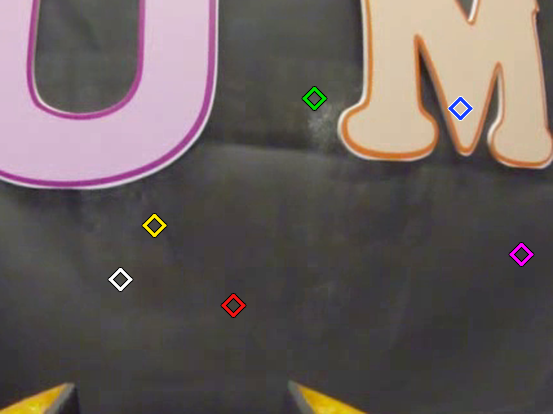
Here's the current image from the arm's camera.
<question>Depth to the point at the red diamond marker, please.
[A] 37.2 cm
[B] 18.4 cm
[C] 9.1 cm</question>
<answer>[A] 37.2 cm</answer>
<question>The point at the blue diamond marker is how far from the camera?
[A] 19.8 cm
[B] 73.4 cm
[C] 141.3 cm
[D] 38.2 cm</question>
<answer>[D] 38.2 cm</answer>
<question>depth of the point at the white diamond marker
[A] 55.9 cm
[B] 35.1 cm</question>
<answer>[B] 35.1 cm</answer>
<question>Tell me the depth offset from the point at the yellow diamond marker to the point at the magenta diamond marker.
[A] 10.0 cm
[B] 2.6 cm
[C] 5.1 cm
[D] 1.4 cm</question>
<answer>[A] 10.0 cm</answer>
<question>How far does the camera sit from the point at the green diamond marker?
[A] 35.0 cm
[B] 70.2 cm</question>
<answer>[A] 35.0 cm</answer>
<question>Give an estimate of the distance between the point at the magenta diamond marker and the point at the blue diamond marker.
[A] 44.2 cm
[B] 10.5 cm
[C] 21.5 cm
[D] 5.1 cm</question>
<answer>[C] 21.5 cm</answer>
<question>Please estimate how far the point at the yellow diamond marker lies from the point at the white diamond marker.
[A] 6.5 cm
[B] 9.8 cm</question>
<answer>[A] 6.5 cm</answer>
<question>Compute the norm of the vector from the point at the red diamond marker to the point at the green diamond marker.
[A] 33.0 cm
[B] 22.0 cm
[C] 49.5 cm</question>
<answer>[B] 22.0 cm</answer>
